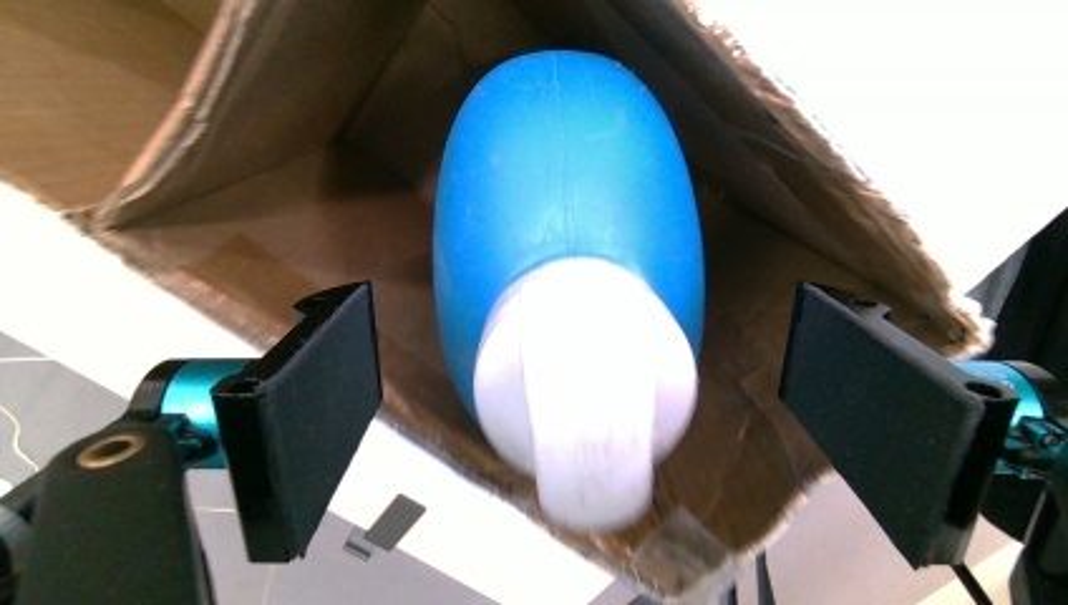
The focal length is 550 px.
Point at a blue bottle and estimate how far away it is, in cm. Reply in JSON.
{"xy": [588, 412], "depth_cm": 6.9}
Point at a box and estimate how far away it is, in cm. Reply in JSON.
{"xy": [258, 109], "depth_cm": 11.7}
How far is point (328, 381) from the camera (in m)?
0.080
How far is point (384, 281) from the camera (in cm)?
15.8
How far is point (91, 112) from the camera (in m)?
0.125
